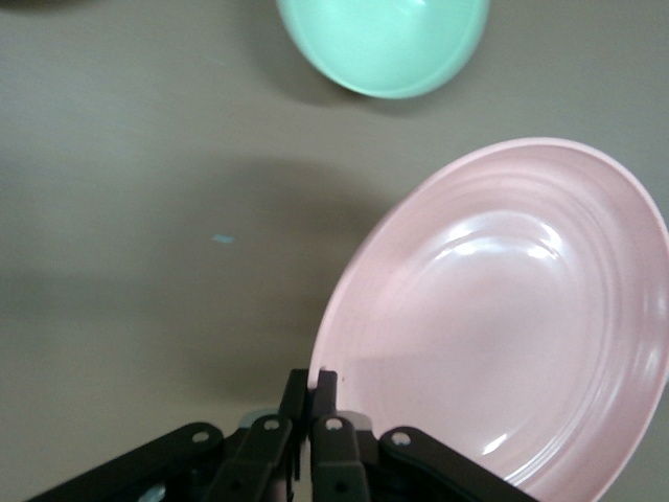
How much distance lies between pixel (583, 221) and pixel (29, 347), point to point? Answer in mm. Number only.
378
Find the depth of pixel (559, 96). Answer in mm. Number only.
342
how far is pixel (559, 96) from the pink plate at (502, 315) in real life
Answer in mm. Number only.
251
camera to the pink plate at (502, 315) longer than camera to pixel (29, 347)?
nope
